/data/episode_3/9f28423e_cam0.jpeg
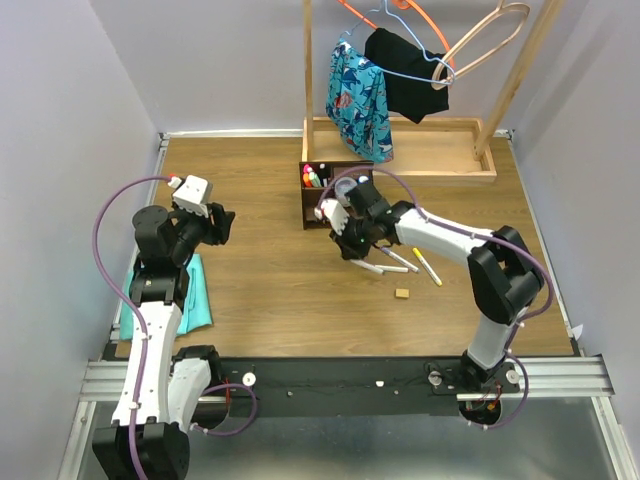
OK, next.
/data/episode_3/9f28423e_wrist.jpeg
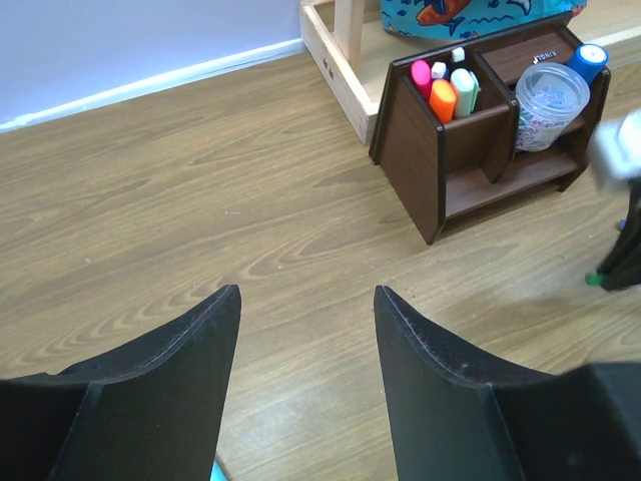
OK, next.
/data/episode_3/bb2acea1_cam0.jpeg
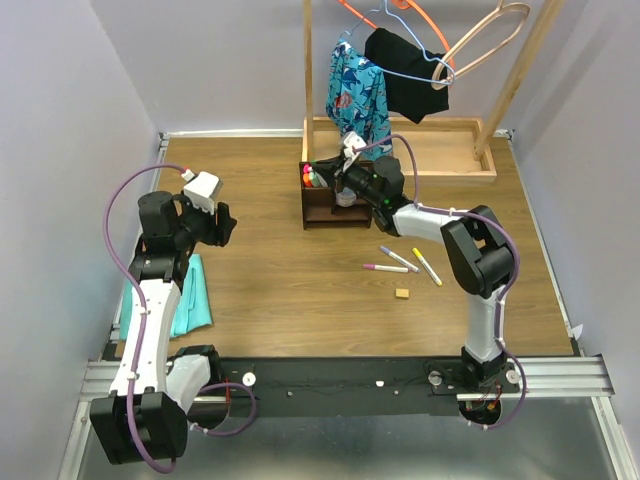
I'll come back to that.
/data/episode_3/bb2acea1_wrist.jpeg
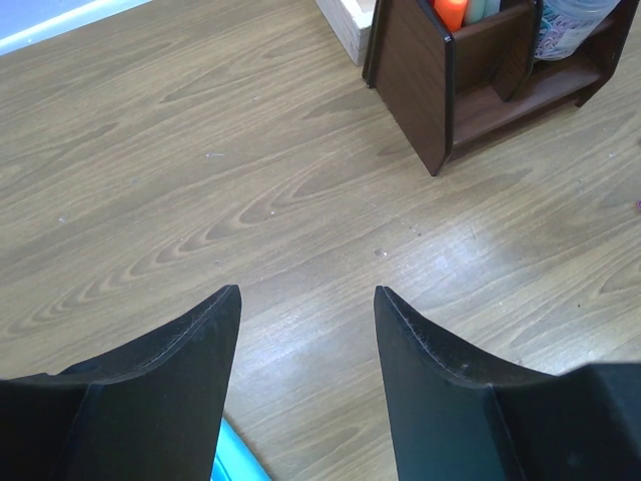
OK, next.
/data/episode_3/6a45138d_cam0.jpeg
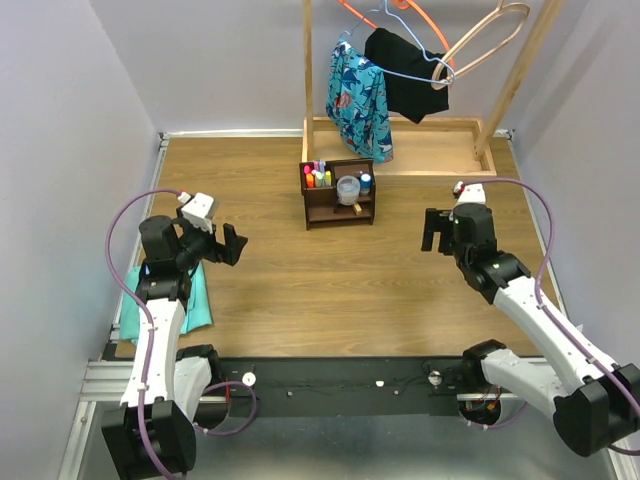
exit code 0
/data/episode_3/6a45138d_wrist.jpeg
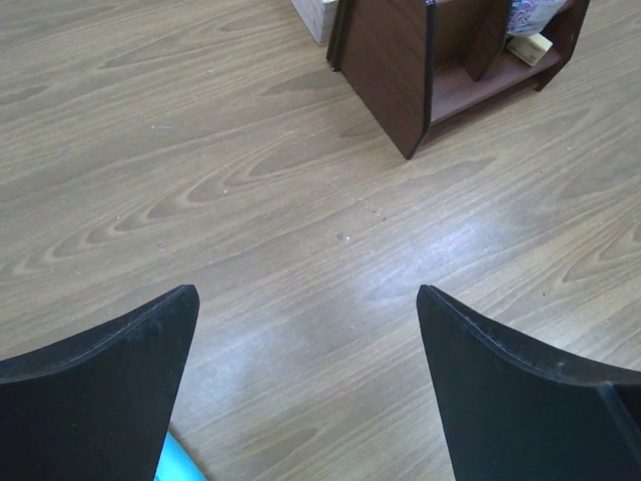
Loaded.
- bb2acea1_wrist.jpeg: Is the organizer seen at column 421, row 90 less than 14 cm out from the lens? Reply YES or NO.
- NO
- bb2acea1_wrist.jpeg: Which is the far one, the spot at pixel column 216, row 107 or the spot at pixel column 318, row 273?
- The spot at pixel column 216, row 107
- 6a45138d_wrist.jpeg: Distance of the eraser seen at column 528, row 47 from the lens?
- 35.1 cm
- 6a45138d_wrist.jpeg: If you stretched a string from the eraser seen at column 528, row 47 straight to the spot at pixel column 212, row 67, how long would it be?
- 29.7 cm
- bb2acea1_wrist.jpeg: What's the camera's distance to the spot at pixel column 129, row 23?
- 45.7 cm
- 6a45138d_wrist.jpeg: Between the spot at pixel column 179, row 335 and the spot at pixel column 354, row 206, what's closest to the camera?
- The spot at pixel column 179, row 335
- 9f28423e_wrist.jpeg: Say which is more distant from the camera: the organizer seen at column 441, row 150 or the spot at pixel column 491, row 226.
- The spot at pixel column 491, row 226
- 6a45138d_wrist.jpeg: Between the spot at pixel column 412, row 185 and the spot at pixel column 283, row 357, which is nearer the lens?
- The spot at pixel column 283, row 357
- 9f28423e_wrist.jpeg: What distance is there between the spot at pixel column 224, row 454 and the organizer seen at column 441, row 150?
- 32.1 cm
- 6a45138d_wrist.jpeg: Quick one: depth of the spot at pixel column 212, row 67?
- 38.6 cm
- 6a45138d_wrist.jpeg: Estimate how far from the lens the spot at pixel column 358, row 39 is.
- 34.1 cm
